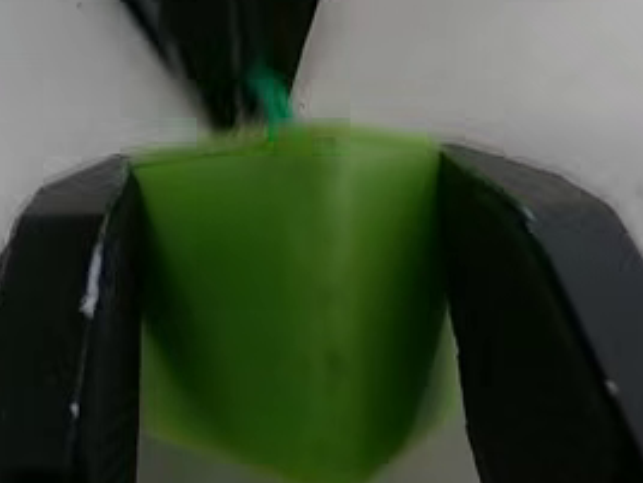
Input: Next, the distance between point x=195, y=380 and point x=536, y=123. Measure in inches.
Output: About 2.0 inches.
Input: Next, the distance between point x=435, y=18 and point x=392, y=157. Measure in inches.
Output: About 1.3 inches.
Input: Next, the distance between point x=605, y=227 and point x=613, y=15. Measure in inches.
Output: About 2.0 inches.
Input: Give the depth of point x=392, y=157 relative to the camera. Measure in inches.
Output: About 3.4 inches.
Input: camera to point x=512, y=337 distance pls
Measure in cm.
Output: About 7.8 centimetres.
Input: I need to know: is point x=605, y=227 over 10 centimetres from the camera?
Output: No.
